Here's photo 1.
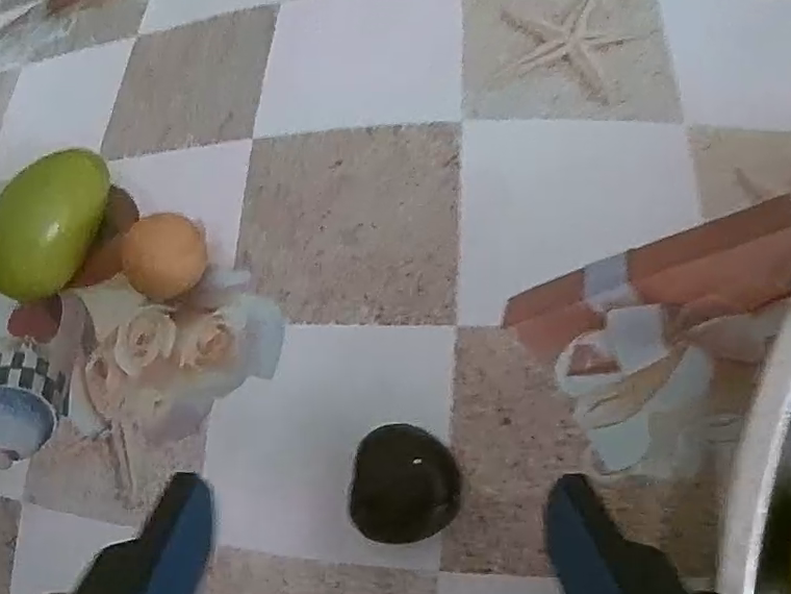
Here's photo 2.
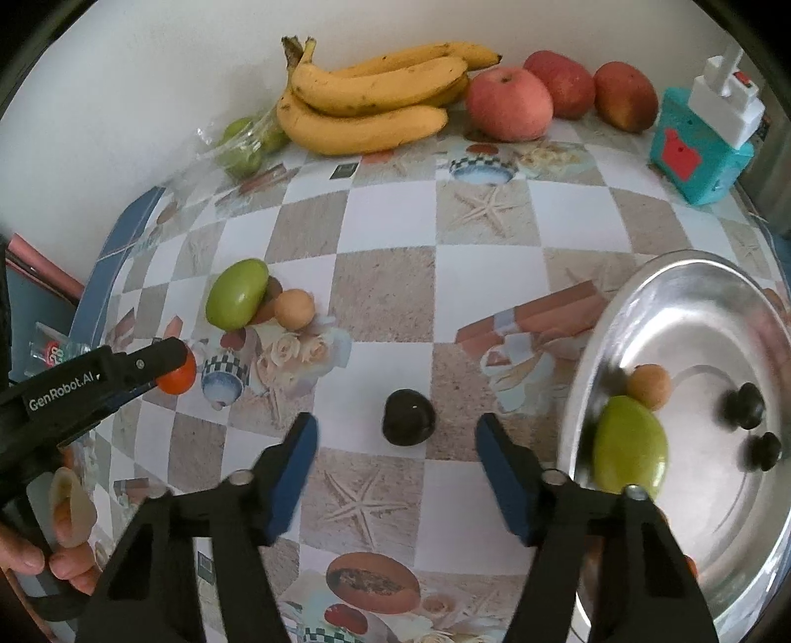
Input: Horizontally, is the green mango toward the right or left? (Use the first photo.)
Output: left
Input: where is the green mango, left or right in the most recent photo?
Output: left
